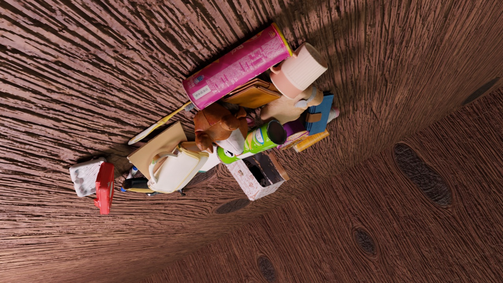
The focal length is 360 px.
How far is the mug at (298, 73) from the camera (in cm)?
80.7
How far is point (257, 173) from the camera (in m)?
1.078
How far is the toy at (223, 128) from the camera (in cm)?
90.4
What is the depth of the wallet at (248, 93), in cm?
86.1
